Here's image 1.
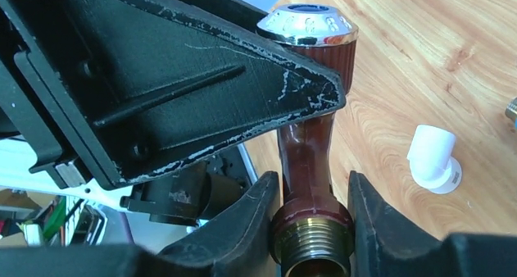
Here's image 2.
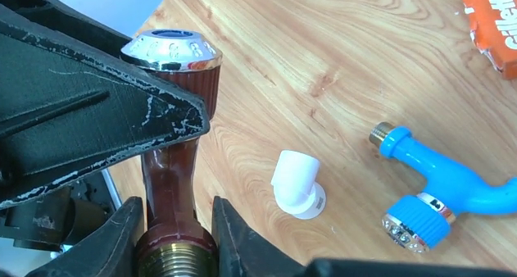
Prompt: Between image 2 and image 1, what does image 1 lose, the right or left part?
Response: right

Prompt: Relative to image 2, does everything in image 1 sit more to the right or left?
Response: right

